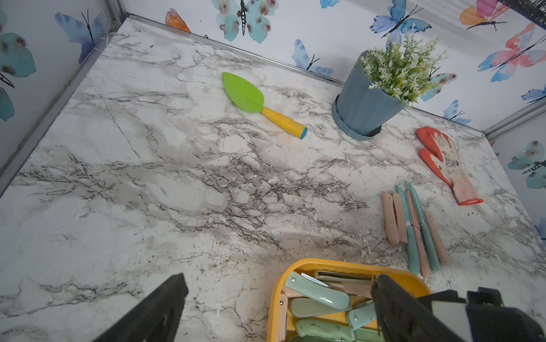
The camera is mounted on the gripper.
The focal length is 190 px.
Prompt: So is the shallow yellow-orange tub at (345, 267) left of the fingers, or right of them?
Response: I'm going with right.

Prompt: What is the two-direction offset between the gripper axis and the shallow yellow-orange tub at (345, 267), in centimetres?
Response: Shift 9.4 cm to the right and 13.3 cm down.

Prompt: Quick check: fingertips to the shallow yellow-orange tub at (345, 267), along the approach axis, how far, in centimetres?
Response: 11.5 cm in the pointing direction.

